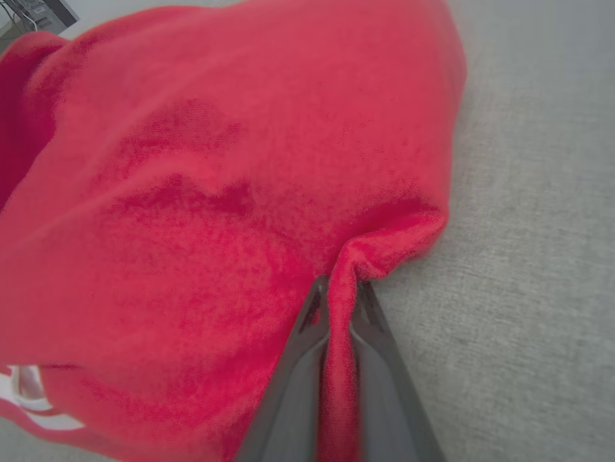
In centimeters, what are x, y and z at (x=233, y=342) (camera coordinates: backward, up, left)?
(-9.7, -3.4, 2.3)

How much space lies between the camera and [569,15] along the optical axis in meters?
0.15

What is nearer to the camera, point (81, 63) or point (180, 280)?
point (180, 280)

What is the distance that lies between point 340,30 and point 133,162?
8.5 centimetres

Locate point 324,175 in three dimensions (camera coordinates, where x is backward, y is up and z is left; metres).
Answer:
(-0.097, 0.016, -0.005)

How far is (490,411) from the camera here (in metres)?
0.08

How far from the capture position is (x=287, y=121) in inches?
4.00

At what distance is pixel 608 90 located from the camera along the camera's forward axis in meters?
0.12

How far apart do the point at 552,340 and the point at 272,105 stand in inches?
4.28

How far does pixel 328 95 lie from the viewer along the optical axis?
100mm

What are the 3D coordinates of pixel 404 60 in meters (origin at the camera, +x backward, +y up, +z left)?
(-0.099, 0.052, -0.030)

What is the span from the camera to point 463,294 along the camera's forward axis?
0.318 feet

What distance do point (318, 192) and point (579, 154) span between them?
9.5 cm

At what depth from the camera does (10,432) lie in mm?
140

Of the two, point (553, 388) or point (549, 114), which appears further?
point (549, 114)

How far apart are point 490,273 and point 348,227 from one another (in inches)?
1.91

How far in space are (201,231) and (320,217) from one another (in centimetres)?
4.2

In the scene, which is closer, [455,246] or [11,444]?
[455,246]

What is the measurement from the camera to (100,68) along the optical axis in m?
0.15

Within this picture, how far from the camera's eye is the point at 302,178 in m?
0.10

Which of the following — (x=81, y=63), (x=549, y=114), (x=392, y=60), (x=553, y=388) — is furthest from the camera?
(x=81, y=63)

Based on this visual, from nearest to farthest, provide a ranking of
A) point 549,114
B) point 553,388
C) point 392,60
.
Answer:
point 553,388
point 392,60
point 549,114

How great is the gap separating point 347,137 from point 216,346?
75mm
